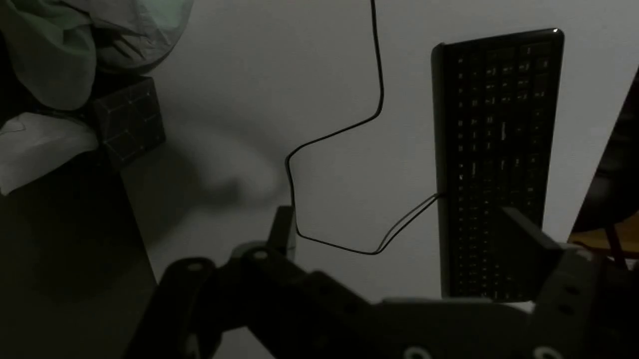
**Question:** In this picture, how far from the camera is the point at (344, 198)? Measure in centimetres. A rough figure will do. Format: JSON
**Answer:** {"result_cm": 62}

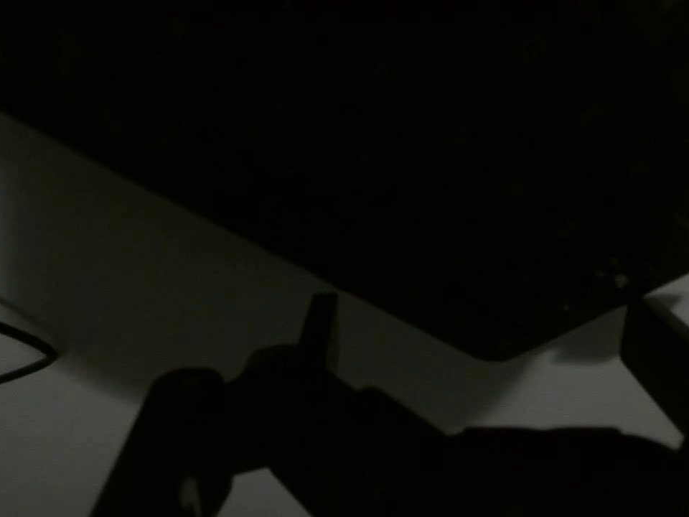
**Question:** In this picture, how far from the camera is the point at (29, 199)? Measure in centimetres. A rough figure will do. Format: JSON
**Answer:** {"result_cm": 14}

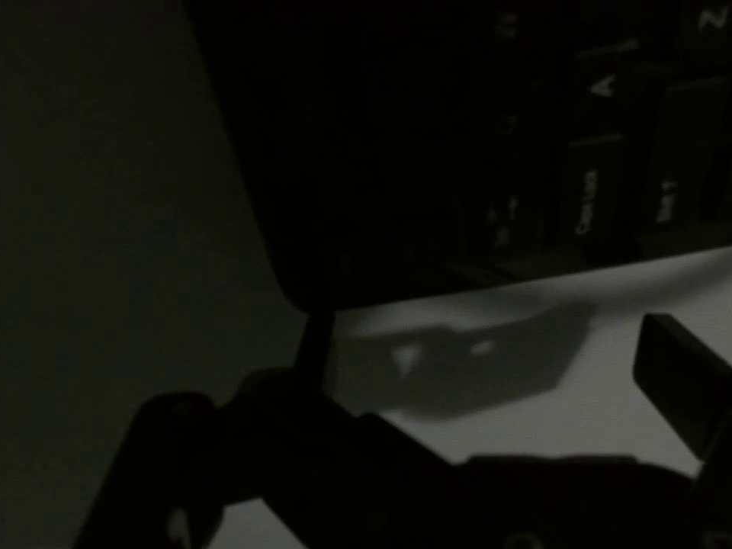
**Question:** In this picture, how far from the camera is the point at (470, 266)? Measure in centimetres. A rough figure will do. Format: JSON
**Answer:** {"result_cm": 14}

